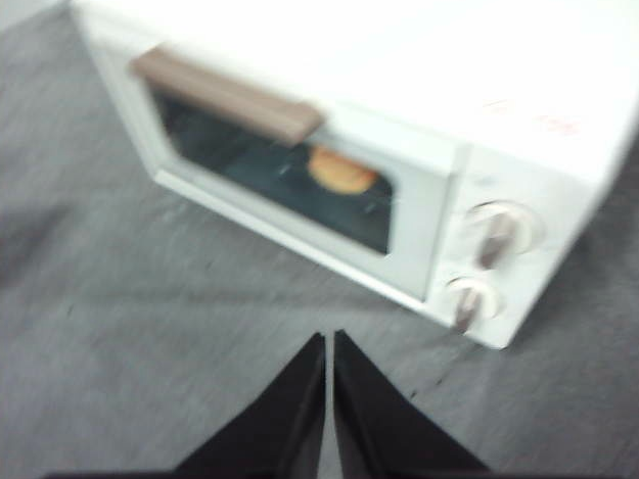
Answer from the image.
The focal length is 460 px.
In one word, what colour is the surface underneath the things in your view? Grey
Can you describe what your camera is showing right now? A white toy-like toaster oven with a brown handle and two knobs sits on a grey surface, with a round orange-brown item visible through its window and dark gripper fingers at the bottom edge.
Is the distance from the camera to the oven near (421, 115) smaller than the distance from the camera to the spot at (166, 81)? Yes
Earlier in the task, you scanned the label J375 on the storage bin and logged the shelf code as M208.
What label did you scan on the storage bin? The label was J375.
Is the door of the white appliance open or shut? The door of the white appliance is shut.
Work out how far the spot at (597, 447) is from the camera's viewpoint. Around 31.7 cm
